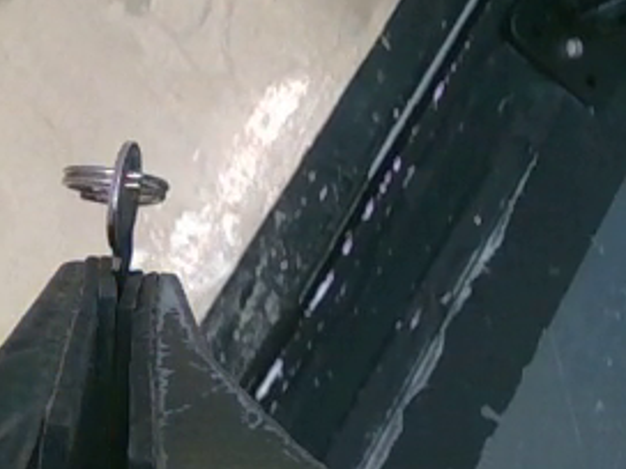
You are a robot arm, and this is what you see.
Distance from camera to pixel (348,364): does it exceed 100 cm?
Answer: no
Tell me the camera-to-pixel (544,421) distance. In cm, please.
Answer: approx. 50.8 cm
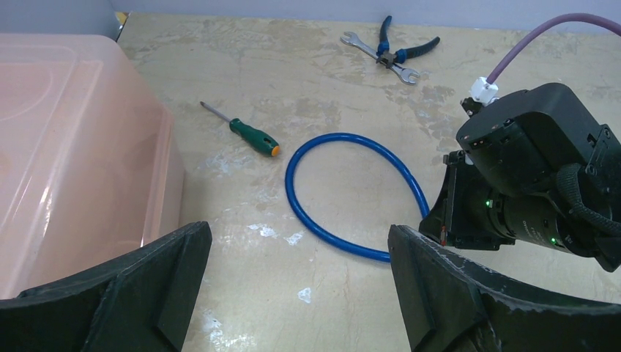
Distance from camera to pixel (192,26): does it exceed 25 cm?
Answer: yes
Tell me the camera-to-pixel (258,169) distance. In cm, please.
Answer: approx. 44.8 cm
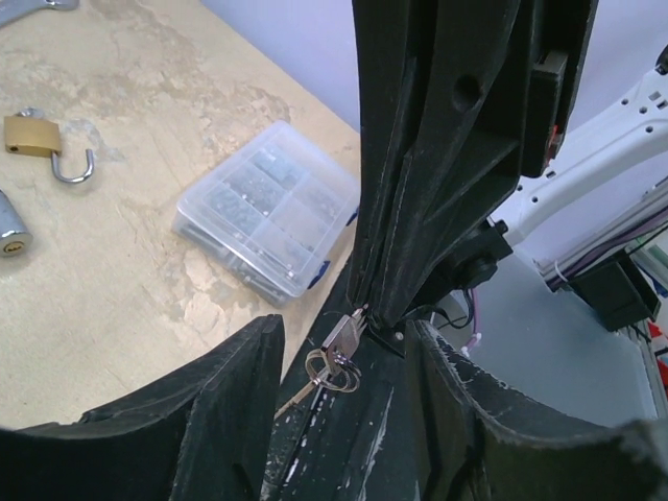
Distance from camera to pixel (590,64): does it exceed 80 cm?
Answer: no
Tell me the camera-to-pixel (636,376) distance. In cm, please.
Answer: approx. 74.5 cm
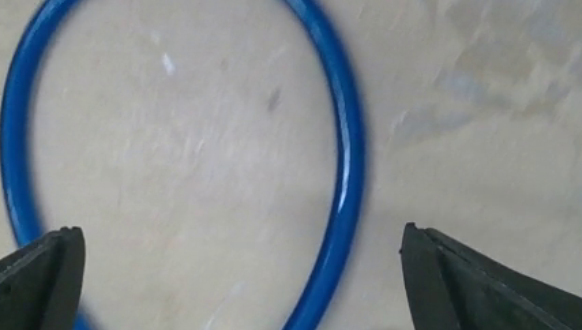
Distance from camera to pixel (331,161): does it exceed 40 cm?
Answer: no
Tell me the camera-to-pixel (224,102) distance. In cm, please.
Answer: approx. 26.5 cm
